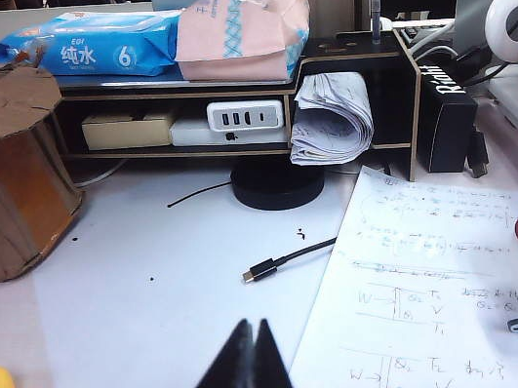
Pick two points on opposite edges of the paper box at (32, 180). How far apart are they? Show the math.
Real size ≈ 16.9 cm
Opposite edges: (32, 66), (32, 268)
Size in the image = 268 - 66 = 202 px
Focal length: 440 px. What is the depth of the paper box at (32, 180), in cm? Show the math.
Depth = focal length × real size / size in the image = 440 × 16.9 / 202 = 36.8 cm
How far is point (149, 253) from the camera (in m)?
0.391
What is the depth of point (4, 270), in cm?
36.2
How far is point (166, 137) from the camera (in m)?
0.478
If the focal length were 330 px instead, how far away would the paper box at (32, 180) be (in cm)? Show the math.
Depth = focal length × real size / size in the image = 330 × 16.9 / 202 = 27.6 cm
